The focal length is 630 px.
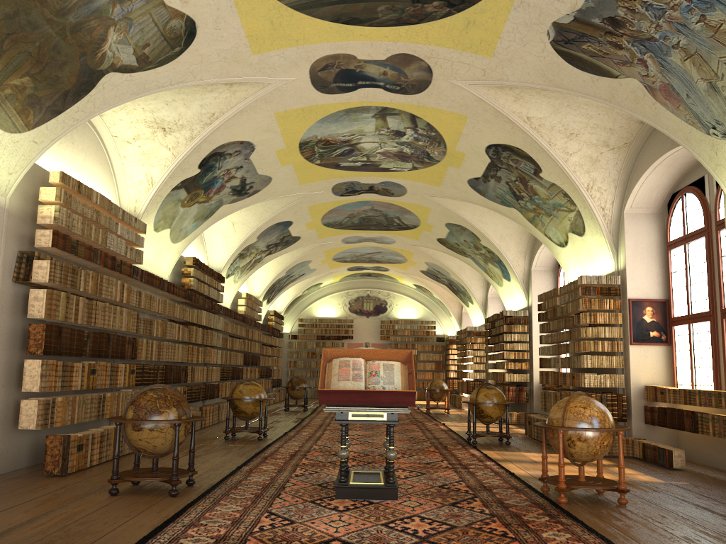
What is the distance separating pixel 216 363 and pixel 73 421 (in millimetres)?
10093

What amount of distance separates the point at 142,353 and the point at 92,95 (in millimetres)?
6000

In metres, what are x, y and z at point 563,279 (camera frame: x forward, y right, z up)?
(20.69, 6.61, 0.17)

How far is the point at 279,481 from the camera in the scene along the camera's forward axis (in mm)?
9320

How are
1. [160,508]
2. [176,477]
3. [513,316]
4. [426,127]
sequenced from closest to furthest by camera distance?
[160,508]
[176,477]
[426,127]
[513,316]

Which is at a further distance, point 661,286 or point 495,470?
point 661,286

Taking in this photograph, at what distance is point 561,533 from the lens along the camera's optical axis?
6561mm

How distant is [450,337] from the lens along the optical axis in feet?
121

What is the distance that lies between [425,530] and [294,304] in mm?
33150

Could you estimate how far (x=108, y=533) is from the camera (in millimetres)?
6356

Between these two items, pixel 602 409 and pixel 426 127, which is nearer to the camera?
pixel 602 409

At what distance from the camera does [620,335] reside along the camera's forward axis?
1353 centimetres

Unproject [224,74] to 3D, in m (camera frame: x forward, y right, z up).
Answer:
(11.47, -2.53, 3.83)

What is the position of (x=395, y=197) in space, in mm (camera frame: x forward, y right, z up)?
(20990, 1077, 2917)

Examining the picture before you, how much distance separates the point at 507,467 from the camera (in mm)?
11228

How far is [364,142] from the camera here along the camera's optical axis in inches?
636

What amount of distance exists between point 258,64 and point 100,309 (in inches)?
212

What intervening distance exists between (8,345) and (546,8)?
9.69 m

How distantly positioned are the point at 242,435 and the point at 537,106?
409 inches

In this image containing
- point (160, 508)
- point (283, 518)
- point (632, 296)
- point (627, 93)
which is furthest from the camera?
point (632, 296)

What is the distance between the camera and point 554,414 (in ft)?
28.1

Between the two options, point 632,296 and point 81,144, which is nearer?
point 81,144

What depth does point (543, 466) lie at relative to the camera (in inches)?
353
